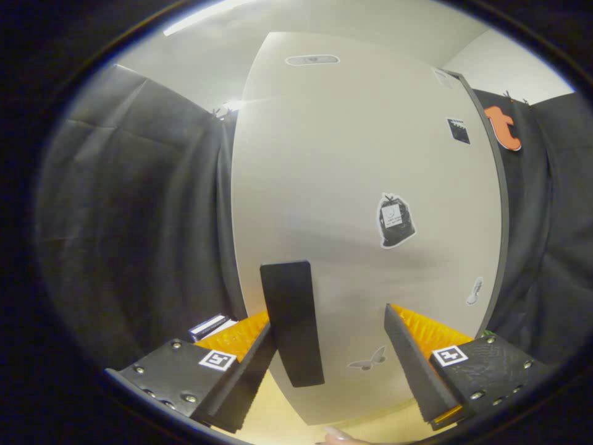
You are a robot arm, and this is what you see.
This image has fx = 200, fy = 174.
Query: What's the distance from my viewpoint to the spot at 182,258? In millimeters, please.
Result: 718
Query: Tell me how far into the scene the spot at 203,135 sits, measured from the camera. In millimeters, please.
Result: 812
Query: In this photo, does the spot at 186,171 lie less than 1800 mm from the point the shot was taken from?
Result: Yes
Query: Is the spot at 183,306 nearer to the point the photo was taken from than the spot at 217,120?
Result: Yes
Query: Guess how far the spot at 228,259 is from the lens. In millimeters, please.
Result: 877
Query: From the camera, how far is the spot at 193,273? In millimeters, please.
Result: 755
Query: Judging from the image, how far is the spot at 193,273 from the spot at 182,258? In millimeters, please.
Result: 90
